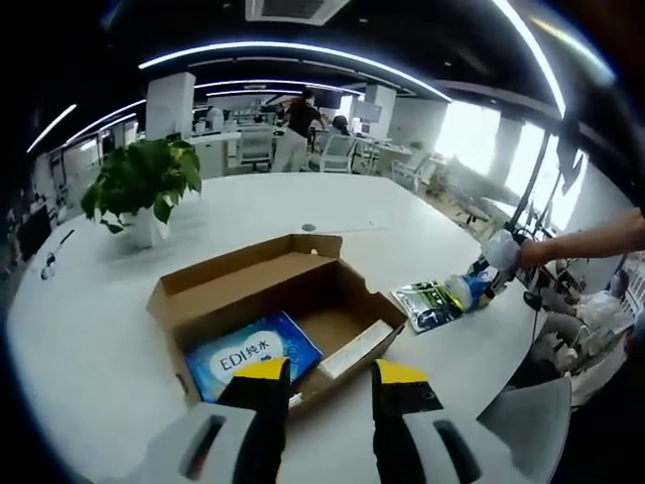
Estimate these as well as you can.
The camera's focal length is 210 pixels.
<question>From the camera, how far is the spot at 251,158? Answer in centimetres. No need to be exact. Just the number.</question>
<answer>258</answer>
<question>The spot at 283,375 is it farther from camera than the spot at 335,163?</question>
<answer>no</answer>
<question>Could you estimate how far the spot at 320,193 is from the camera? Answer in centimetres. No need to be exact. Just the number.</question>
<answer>83</answer>
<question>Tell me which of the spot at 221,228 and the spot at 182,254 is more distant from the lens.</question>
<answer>spot at 221,228</answer>
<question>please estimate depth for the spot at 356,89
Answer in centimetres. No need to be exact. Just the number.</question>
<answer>450</answer>
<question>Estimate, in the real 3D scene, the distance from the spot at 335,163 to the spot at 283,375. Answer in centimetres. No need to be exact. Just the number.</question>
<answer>261</answer>
